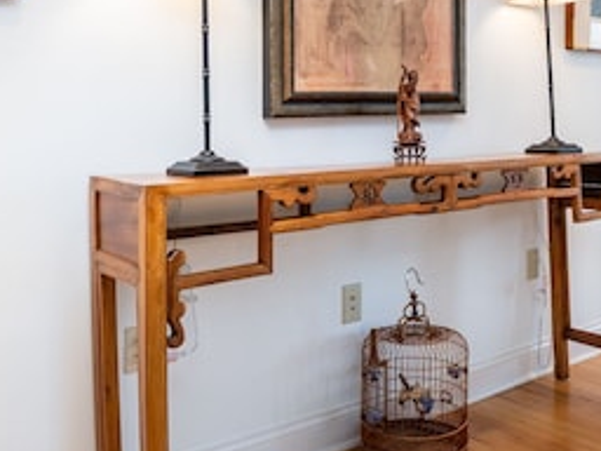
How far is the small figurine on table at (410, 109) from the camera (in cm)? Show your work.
Edge pixels: (410, 68), (409, 163)
Actual size ≈ 26.6 cm
Size in pixels = √((410 - 409)² + (163 - 68)²) = 95 px
Focal length ≈ 810 px
Distance from the camera = focal length × actual size / size in pixels = 810 × 26.6 / 95 = 226.8 cm
